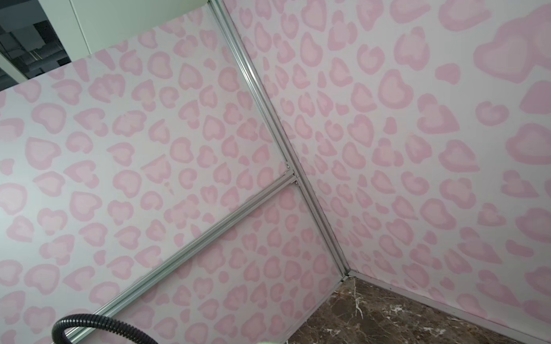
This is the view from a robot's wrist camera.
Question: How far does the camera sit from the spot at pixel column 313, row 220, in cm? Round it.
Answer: About 96 centimetres

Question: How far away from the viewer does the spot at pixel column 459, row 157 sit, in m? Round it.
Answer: About 0.51 metres

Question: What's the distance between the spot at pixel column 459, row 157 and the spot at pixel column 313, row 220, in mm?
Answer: About 523 millimetres

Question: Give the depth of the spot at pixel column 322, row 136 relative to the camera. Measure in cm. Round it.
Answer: About 76 centimetres

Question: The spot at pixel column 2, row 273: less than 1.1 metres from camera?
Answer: Yes

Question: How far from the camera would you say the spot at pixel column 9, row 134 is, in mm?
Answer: About 566 millimetres

